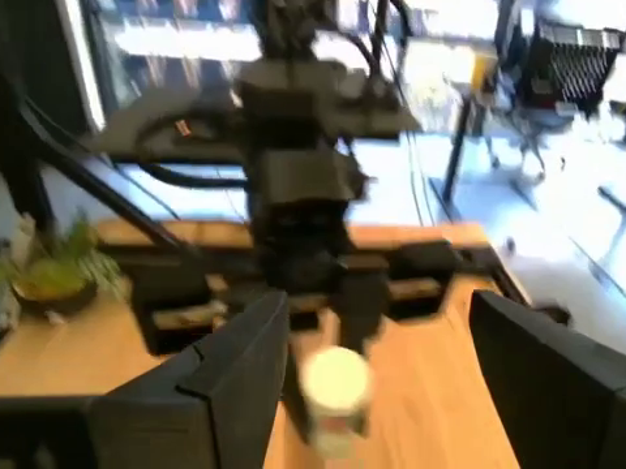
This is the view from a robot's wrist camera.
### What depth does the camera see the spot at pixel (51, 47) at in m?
Somewhere near 2.82 m.

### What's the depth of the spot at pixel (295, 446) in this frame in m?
Depth: 0.46 m.

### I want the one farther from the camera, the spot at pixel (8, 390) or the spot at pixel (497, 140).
The farther one is the spot at pixel (497, 140).

